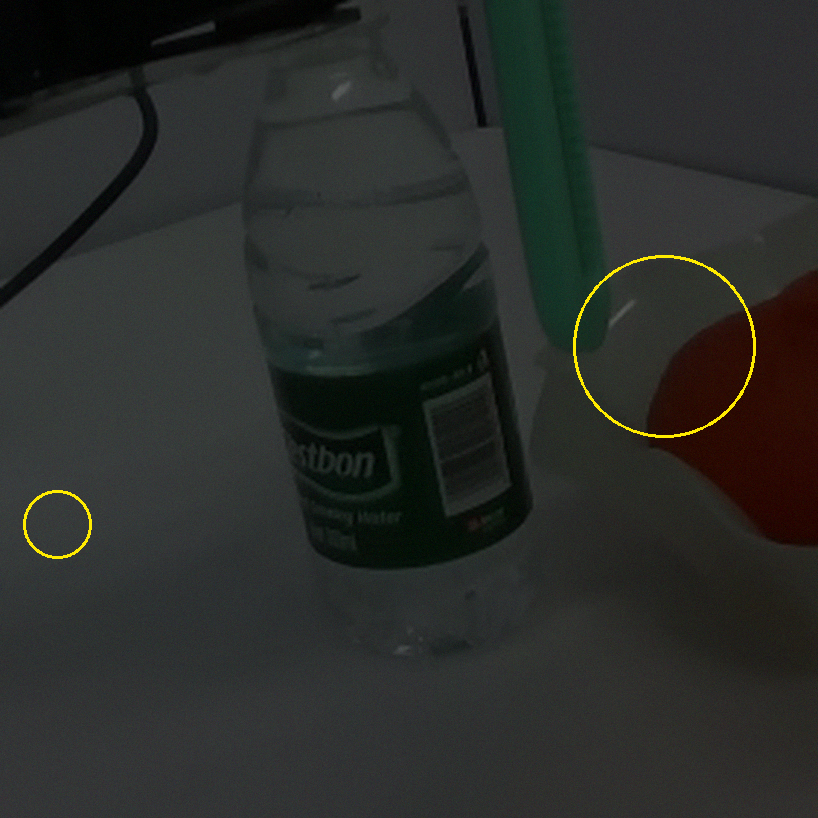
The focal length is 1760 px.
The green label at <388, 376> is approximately 5.6 centimetres in width.
